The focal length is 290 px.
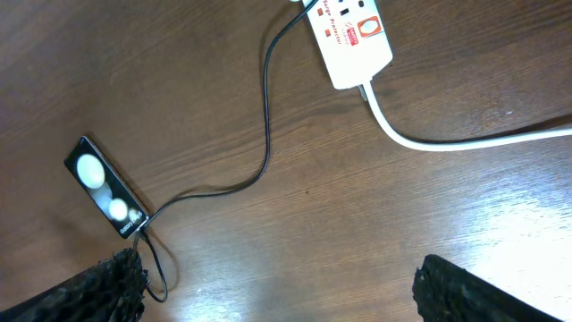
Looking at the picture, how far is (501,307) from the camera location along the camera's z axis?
61mm

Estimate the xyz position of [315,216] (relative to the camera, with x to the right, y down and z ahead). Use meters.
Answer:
(0.042, 0.072, 0.374)

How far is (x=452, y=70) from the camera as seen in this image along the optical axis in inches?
11.80

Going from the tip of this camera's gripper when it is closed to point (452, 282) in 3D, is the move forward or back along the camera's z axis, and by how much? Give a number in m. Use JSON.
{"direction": "back", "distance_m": 0.018}

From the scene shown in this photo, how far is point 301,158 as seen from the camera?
1.191 feet

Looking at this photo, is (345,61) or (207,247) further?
(207,247)

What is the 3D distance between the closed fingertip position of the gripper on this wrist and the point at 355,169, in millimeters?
269

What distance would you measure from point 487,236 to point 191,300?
1.389 feet

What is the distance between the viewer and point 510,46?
0.283 m

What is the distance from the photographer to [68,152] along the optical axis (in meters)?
0.470

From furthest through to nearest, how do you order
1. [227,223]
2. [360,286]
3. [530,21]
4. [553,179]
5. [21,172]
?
[21,172] > [227,223] > [360,286] > [553,179] > [530,21]

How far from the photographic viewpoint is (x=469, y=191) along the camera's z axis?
0.319m

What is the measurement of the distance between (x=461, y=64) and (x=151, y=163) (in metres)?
0.414

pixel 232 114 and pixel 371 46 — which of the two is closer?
pixel 371 46

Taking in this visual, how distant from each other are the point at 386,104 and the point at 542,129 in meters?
0.153

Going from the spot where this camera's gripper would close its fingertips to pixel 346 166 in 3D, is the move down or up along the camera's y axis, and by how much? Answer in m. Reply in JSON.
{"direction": "up", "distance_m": 0.027}

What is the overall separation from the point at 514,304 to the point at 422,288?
0.034 m

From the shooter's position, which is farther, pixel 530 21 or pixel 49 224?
pixel 49 224

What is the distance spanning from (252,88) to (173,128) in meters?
0.131

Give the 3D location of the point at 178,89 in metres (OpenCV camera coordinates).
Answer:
(-0.142, -0.095, 0.391)

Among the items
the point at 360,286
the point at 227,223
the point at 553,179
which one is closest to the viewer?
the point at 553,179

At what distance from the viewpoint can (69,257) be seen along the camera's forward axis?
1.711 ft

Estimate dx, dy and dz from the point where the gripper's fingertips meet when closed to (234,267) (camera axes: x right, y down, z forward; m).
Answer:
(-0.071, 0.124, 0.330)

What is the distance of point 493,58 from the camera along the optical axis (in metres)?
0.288

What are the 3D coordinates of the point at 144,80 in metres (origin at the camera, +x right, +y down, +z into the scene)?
(-0.194, -0.110, 0.403)

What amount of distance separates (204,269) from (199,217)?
0.278ft

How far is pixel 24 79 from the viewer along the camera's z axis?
1.524 feet
